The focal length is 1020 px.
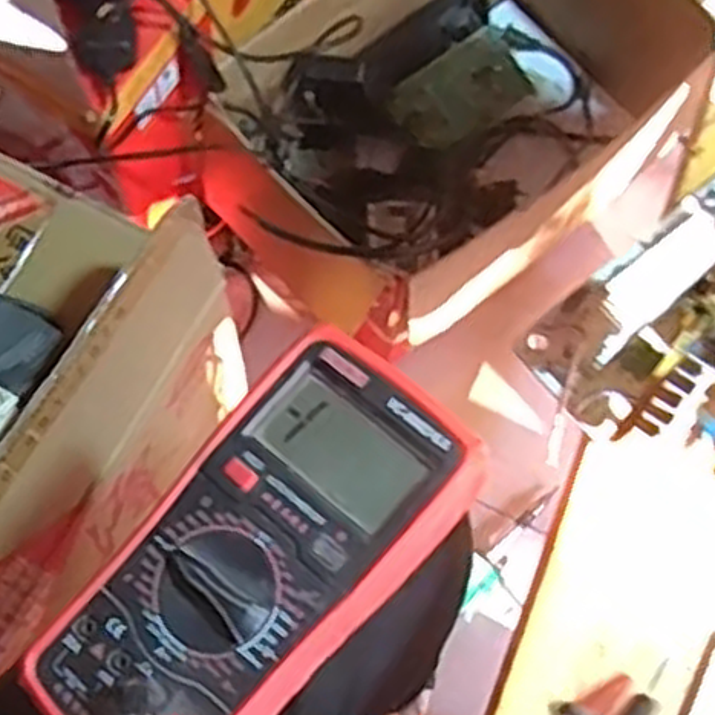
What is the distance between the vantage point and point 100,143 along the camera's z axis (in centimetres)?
74.4

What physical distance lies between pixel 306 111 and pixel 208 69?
13.2cm

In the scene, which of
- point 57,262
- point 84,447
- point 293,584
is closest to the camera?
point 293,584

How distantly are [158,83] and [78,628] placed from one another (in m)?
0.541

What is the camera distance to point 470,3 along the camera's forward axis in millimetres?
1049

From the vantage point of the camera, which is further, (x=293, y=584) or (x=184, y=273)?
(x=184, y=273)

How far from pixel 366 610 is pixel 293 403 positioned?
0.276 ft

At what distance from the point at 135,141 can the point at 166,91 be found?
0.199ft

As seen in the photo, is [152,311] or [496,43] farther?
[496,43]

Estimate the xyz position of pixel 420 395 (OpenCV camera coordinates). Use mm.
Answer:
(23, 15, 386)

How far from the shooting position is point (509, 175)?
0.970 meters

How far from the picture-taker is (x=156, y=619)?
36.9 centimetres

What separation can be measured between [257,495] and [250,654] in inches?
2.32

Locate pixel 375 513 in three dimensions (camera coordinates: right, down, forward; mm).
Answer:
(7, 58, 376)

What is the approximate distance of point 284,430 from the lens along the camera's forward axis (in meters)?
0.393

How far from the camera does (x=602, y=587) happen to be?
372 mm

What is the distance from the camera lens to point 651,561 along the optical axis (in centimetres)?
37.4

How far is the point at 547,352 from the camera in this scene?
1.306ft

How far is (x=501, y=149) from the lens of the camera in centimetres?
99.7

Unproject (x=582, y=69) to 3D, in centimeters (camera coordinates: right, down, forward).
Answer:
(22.5, -28.7, 106.9)

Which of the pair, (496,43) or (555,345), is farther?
(496,43)

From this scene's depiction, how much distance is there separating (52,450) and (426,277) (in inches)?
13.69

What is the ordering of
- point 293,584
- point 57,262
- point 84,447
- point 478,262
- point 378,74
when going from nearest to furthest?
point 293,584 → point 84,447 → point 57,262 → point 478,262 → point 378,74
